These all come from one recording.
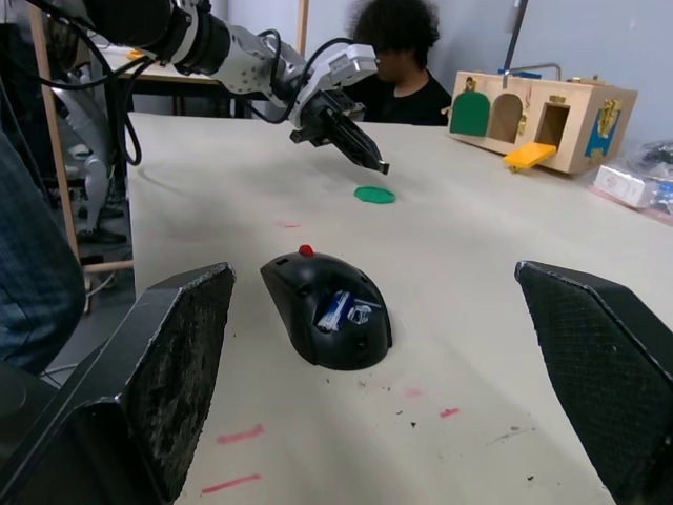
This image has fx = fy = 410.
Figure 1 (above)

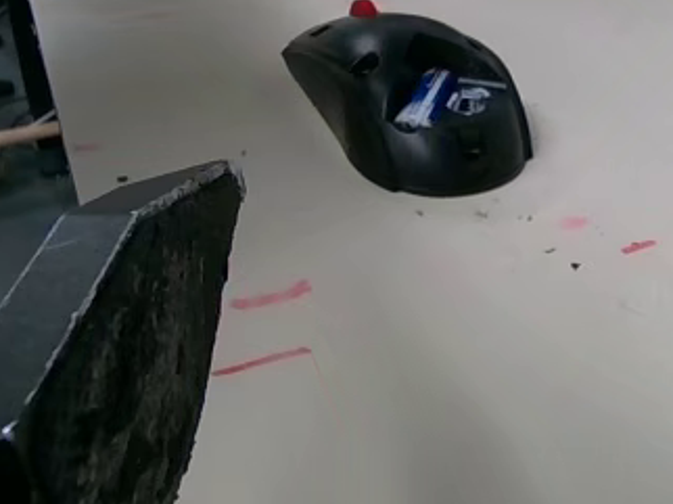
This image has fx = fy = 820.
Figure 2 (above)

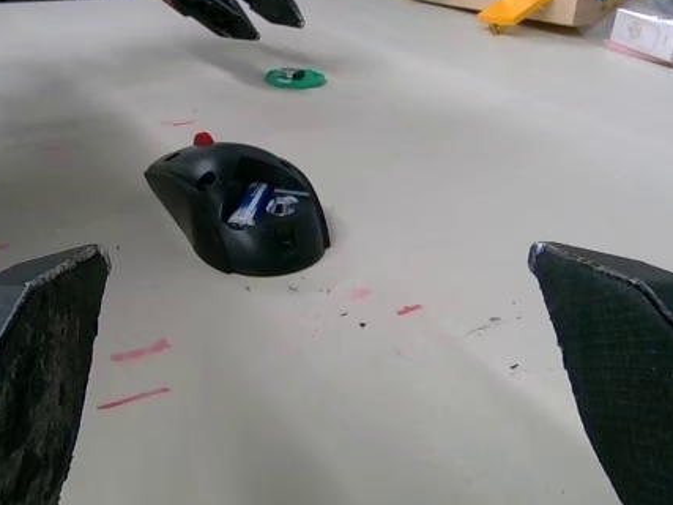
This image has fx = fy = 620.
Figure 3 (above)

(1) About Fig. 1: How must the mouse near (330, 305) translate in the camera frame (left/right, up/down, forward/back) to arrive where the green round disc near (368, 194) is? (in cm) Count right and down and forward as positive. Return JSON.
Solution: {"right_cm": 4.2, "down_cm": -9.7, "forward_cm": 23.3}
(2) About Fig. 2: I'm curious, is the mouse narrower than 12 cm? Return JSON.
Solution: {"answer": true}
